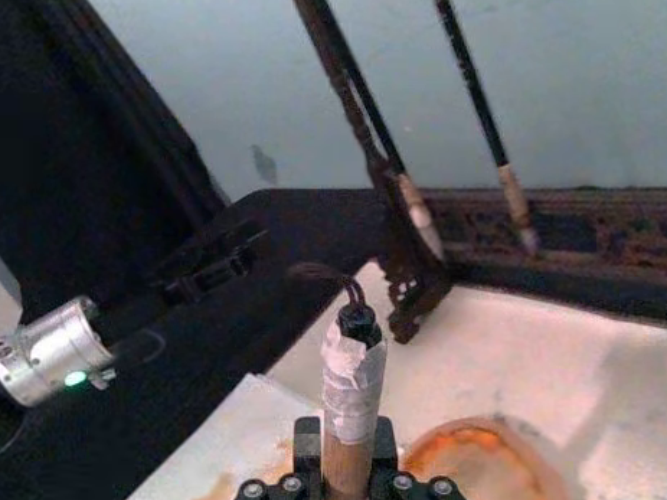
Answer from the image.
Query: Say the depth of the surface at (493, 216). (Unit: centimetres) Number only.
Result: 37.4
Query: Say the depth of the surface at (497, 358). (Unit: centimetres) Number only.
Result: 40.0
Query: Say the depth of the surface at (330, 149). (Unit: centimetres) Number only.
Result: 75.8
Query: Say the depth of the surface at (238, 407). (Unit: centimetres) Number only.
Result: 48.7
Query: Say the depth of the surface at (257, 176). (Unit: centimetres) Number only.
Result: 95.2
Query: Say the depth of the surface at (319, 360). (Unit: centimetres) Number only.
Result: 49.3
